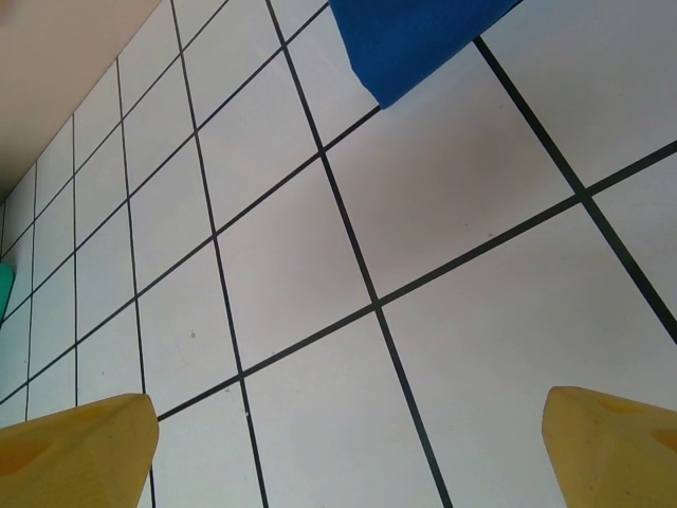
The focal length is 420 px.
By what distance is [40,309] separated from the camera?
44.0cm

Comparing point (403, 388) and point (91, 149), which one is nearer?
point (403, 388)

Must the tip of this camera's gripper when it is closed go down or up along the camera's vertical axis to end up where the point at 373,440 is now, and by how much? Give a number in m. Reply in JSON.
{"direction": "down", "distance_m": 0.049}

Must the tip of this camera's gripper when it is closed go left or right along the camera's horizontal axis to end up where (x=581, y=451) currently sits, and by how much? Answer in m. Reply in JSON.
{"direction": "right", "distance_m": 0.044}

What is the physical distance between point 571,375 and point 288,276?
149 mm

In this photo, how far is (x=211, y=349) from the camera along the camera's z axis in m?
0.268

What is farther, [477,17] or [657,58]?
[477,17]

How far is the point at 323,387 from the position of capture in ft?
0.696

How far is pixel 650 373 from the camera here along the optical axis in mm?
138

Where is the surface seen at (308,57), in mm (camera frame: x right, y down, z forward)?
(-20, -132, 272)

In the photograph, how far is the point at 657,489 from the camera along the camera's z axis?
0.061 metres

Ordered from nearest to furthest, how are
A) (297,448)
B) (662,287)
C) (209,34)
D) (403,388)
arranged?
1. (662,287)
2. (403,388)
3. (297,448)
4. (209,34)

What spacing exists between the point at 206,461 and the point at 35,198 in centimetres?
45.2

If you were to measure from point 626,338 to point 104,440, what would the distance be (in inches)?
6.23

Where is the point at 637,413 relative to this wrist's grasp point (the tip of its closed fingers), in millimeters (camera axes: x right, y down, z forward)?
(52, -7, -19)

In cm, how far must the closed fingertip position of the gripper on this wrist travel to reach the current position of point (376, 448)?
11.0

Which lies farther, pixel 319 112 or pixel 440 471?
pixel 319 112

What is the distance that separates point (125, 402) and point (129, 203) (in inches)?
13.13

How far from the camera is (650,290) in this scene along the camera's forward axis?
14.3cm

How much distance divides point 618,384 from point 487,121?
0.120 meters

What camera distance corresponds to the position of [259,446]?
228mm

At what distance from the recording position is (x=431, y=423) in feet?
0.579

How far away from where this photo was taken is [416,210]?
0.203 m

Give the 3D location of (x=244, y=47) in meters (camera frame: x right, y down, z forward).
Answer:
(-0.071, -0.162, 0.318)

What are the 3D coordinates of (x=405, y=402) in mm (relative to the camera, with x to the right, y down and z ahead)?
(30, 64, 185)

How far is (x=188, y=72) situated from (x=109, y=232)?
0.530 feet

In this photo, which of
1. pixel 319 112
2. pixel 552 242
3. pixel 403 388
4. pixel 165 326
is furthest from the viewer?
pixel 165 326
